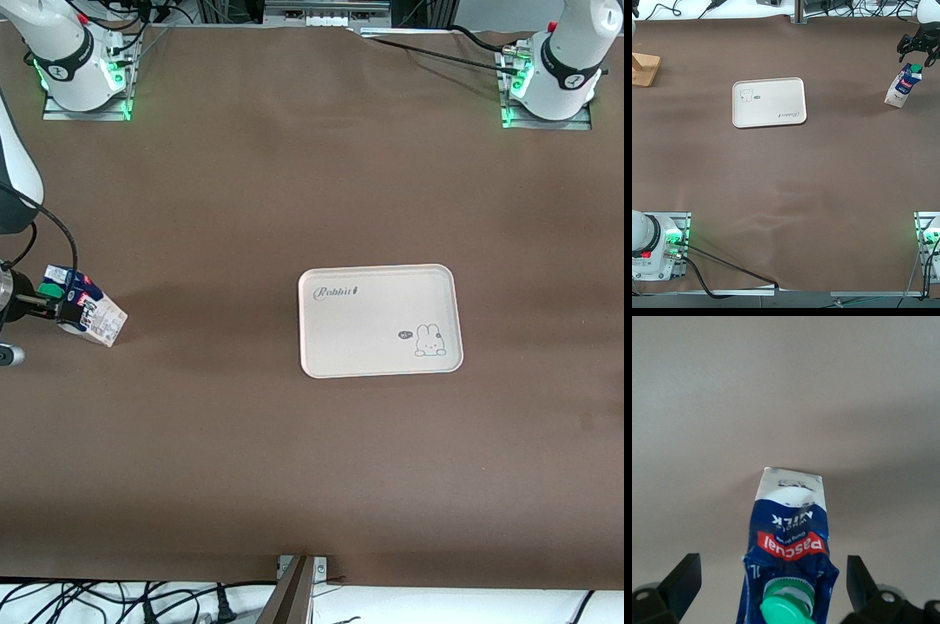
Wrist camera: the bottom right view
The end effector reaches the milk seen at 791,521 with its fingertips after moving 10 millimeters right, 16 millimeters up and 35 millimeters forward.
